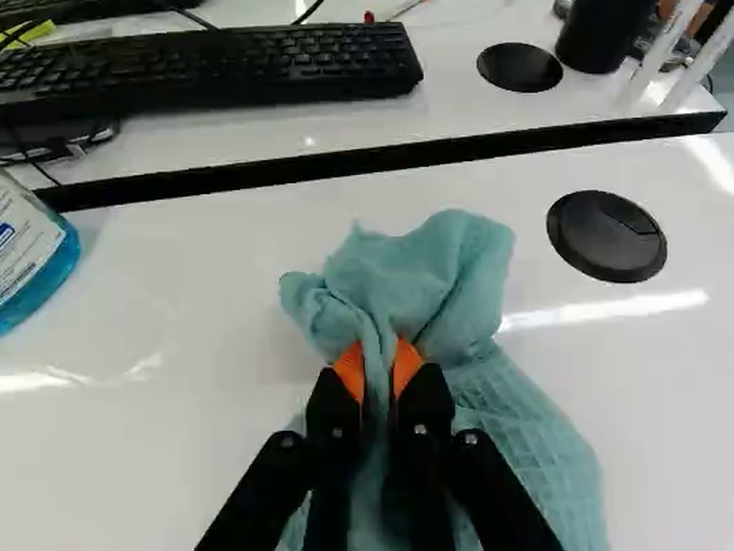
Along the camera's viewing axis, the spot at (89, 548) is 15.9 cm out.
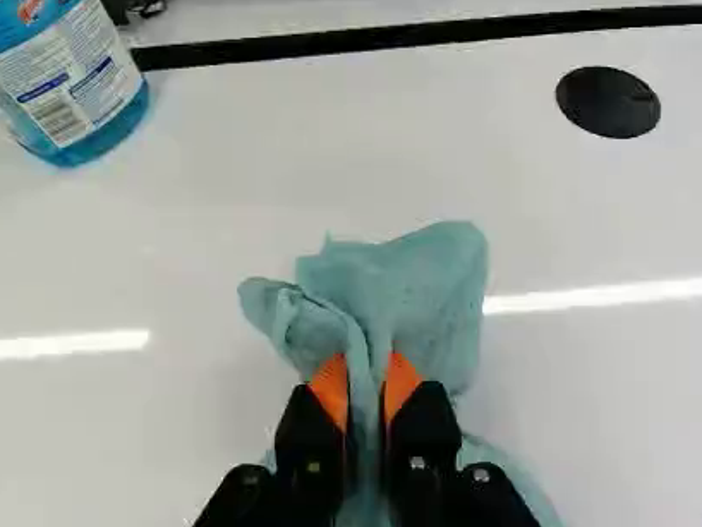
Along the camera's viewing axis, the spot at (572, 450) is 22.9 cm out.
